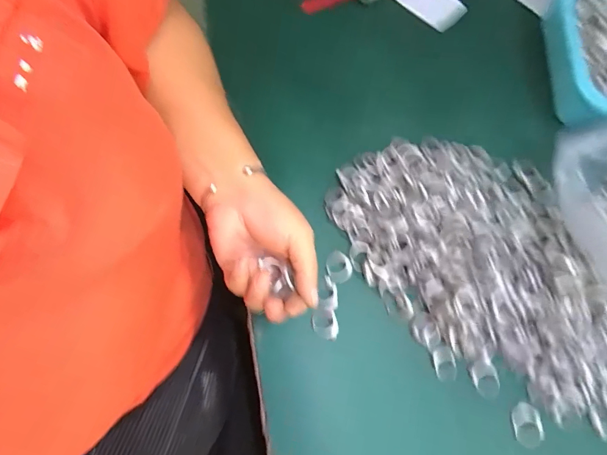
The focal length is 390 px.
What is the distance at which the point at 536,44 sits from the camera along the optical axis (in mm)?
467

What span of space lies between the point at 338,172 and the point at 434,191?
9.4 centimetres

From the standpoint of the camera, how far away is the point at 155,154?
0.28 meters

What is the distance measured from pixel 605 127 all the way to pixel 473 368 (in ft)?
0.79

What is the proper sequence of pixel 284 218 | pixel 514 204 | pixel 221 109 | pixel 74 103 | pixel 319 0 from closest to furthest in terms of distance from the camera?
pixel 74 103 → pixel 284 218 → pixel 221 109 → pixel 514 204 → pixel 319 0

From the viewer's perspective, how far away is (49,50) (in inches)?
7.29

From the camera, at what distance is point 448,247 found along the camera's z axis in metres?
0.34

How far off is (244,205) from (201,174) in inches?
1.73

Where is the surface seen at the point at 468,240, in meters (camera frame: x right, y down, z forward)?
(0.147, 0.011, 0.346)

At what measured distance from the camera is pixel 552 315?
33.8 cm

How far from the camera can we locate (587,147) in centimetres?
34.8

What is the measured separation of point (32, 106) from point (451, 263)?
1.031 feet

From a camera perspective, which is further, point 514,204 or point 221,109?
point 514,204

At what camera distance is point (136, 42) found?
261 millimetres

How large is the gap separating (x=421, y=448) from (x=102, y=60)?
0.43 metres

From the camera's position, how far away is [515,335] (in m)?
0.34

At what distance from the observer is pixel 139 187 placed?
0.27 meters

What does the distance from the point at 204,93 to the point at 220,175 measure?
0.252ft

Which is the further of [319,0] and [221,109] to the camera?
[319,0]

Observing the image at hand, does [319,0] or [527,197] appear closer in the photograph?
[527,197]

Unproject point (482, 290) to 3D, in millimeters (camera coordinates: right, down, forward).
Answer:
(153, 53, 334)

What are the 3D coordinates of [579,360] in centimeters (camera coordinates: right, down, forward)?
(23.5, 11.4, 33.4)

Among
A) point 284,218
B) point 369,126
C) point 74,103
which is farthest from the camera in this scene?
point 369,126
